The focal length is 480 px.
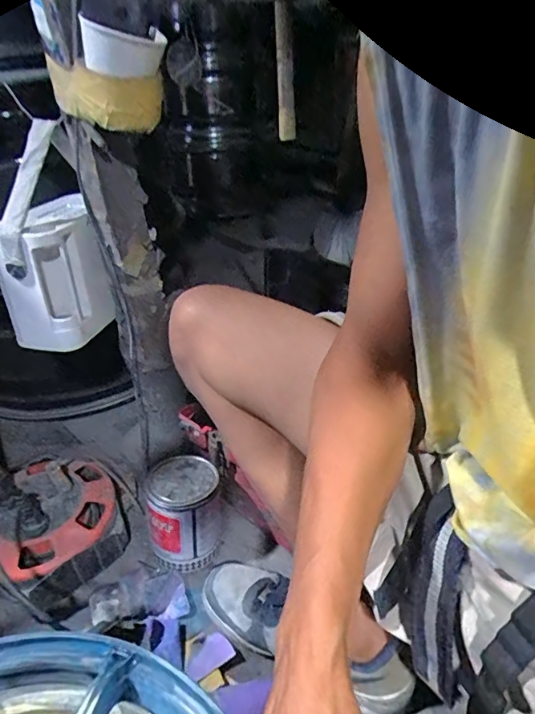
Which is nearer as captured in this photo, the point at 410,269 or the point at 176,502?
the point at 410,269

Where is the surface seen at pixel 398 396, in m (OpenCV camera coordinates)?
(0.103, 0.032, 0.380)

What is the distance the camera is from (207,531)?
0.663 m

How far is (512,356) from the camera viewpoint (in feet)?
0.855

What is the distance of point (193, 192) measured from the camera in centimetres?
154.0

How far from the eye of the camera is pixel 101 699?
1.205ft

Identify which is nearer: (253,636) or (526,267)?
(526,267)

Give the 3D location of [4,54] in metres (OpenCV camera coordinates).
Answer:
(-0.400, -0.460, 0.732)

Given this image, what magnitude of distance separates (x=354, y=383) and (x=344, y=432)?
0.128 feet

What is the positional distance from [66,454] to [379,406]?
0.678m

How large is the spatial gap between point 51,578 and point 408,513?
0.472m

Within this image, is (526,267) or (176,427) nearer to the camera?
(526,267)

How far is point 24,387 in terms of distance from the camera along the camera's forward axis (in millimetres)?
920

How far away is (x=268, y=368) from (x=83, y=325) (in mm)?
274

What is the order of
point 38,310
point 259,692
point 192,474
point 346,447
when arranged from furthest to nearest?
1. point 192,474
2. point 38,310
3. point 259,692
4. point 346,447

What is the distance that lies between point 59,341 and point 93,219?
0.158 meters

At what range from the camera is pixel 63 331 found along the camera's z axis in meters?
0.601

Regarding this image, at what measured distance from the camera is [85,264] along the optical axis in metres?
0.603

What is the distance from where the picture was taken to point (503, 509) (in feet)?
1.036

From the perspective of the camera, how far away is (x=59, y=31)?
19.07 inches

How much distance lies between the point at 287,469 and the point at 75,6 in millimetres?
499

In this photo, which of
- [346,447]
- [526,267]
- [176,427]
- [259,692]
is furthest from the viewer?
[176,427]

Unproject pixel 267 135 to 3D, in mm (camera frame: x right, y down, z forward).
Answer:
(0, -683, 1491)
